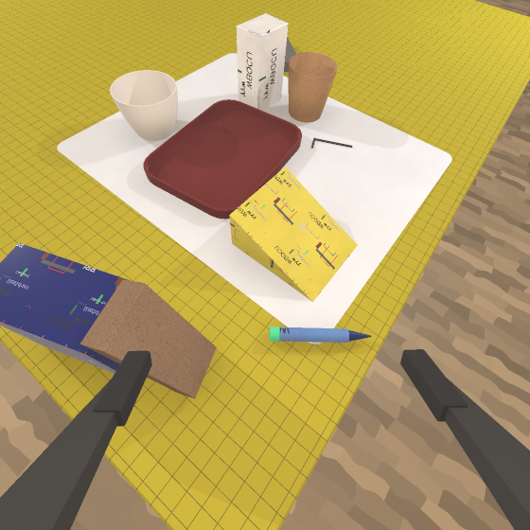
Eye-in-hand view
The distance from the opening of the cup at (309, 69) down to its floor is 6.8 cm.
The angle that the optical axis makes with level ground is 59°.
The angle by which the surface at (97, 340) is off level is 21°.
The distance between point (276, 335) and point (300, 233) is 11.4 cm.
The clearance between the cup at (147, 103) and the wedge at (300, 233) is 18.1 cm.
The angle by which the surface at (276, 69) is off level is 90°.
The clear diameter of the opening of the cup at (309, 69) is 6.6 cm.
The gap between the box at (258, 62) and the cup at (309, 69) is 1.5 cm.
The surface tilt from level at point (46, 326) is 0°.
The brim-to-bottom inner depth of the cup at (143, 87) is 5.1 cm.
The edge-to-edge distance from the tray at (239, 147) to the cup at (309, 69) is 2.8 cm.
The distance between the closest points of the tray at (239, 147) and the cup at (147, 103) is 1.3 cm.
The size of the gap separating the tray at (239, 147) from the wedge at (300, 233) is 2.1 cm.
